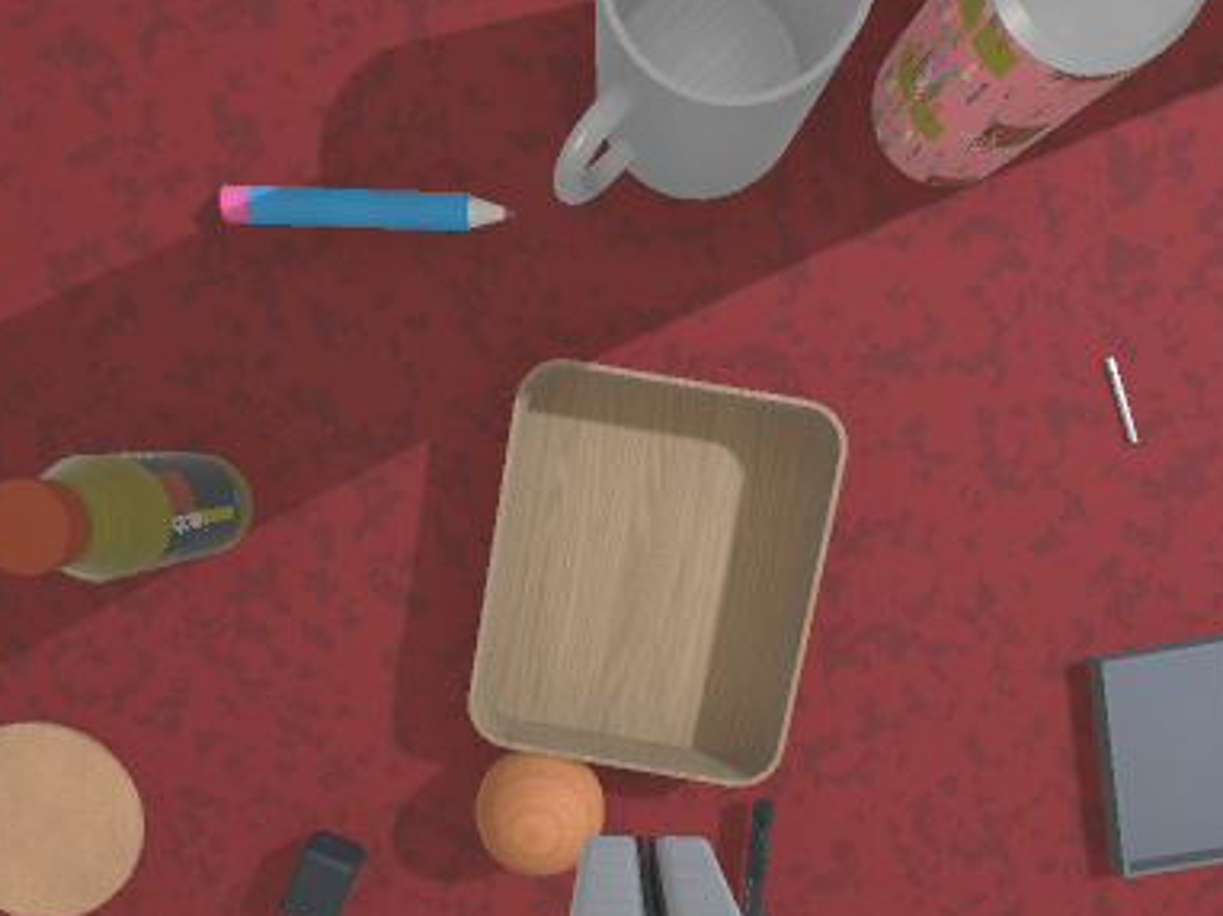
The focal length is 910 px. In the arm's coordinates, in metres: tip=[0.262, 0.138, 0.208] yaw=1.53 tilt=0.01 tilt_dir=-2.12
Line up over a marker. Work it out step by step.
Marker: pixel (356, 209)
Where the gripper would land: (614, 598)
Gap right in the picture ≈ -0.112 m
Gap up in the picture ≈ 0.164 m
Picture right, in the arm's axes = (cos(yaw), sin(yaw)) = (cos(1.53), sin(1.53)) = (0.041, 0.999)
Picture up, in the arm's axes = (-sin(yaw), cos(yaw)) = (-0.999, 0.041)
Move = gap right · picture right + gap up · picture up = -0.112 · (0.041, 0.999) + 0.164 · (-0.999, 0.041) = (-0.168, -0.105) m
New position = tip + move = (0.262, 0.138) + (-0.168, -0.105) = (0.094, 0.033) m
Length of the move = √((-0.168)² + (-0.105)²) = 0.198 m
Lined up before the move (within 0.02 m)? 0.198 ≥ 0.02, so no
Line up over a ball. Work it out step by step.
Ball: pixel (539, 811)
Where the gripper would land: (614, 598)
Gap right in the picture ≈ -0.031 m
Gap up in the picture ≈ -0.081 m
Picture right, in the arm's axes = (cos(yaw), sin(yaw)) = (cos(1.53), sin(1.53)) = (0.041, 0.999)
Picture up, in the arm's axes = (-sin(yaw), cos(yaw)) = (-0.999, 0.041)
Move = gap right · picture right + gap up · picture up = -0.031 · (0.041, 0.999) + (-0.081) · (-0.999, 0.041) = (0.080, -0.034) m
New position = tip + move = (0.262, 0.138) + (0.080, -0.034) = (0.342, 0.104) m
Length of the move = √(0.080² + (-0.034)²) = 0.087 m
Lined up before the move (within 0.02 m)? 0.087 ≥ 0.02, so no
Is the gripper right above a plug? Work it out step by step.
Plug: pixel (321, 882)
Where the gripper would land: (614, 598)
Gap right in the picture ≈ -0.131 m
Gap up in the picture ≈ -0.128 m
Picture right, in the arm's axes = (cos(yaw), sin(yaw)) = (cos(1.53), sin(1.53)) = (0.041, 0.999)
Picture up, in the arm's axes = (-sin(yaw), cos(yaw)) = (-0.999, 0.041)
Move = gap right · picture right + gap up · picture up = -0.131 · (0.041, 0.999) + (-0.128) · (-0.999, 0.041) = (0.123, -0.136) m
New position = tip + move = (0.262, 0.138) + (0.123, -0.136) = (0.385, 0.002) m
Length of the move = √(0.123² + (-0.136)²) = 0.183 m
Lined up (within 0.02 m)? 0.183 ≥ 0.02, so no
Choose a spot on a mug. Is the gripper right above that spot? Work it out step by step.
Mug: pixel (709, 56)
Where the gripper would land: (614, 598)
Gap right in the picture ≈ 0.034 m
Gap up in the picture ≈ 0.229 m
Picture right, in the arm's axes = (cos(yaw), sin(yaw)) = (cos(1.53), sin(1.53)) = (0.041, 0.999)
Picture up, in the arm's axes = (-sin(yaw), cos(yaw)) = (-0.999, 0.041)
Move = gap right · picture right + gap up · picture up = 0.034 · (0.041, 0.999) + 0.229 · (-0.999, 0.041) = (-0.227, 0.043) m
New position = tip + move = (0.262, 0.138) + (-0.227, 0.043) = (0.035, 0.181) m
Length of the move = √((-0.227)² + 0.043²) = 0.231 m
Lined up (within 0.02 m)? 0.231 ≥ 0.02, so no
